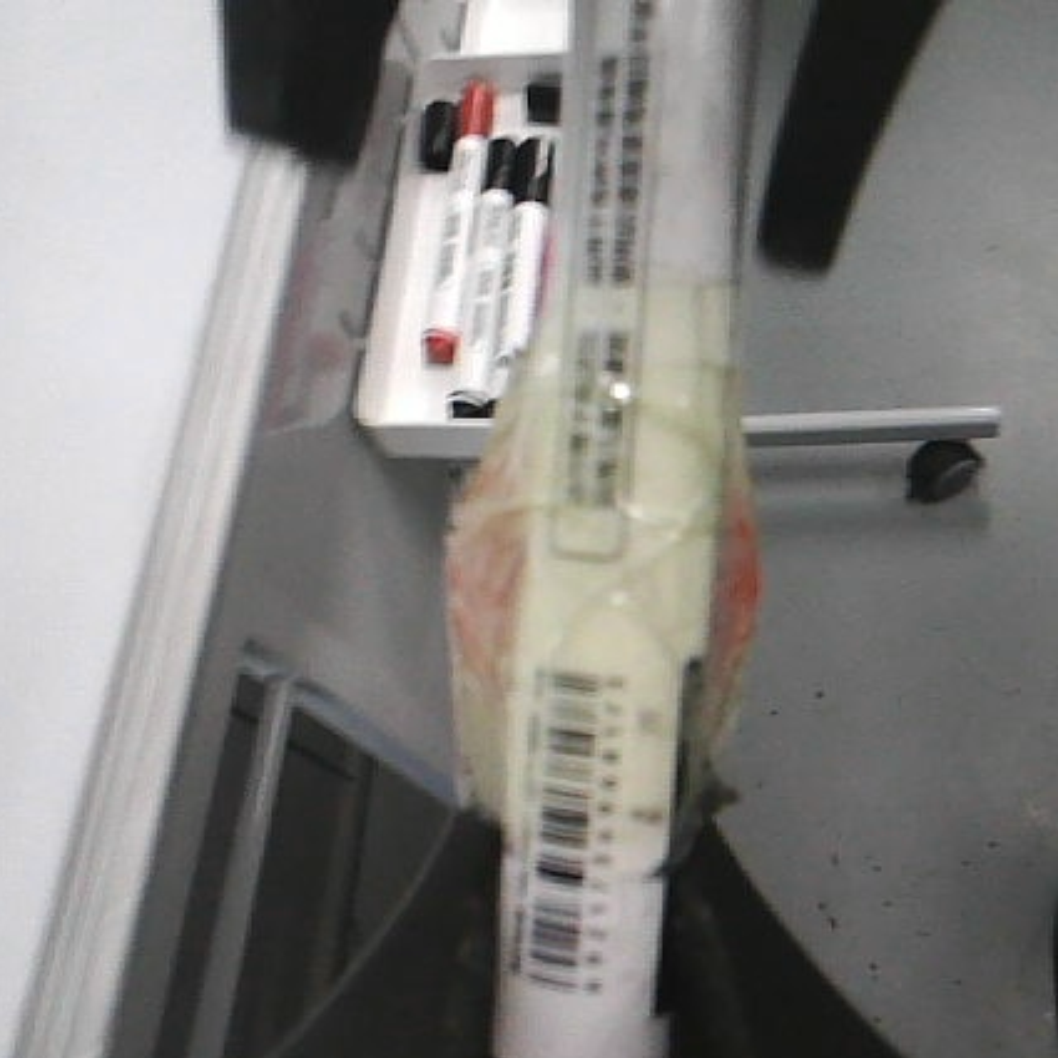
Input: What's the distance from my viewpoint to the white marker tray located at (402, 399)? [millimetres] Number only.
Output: 479
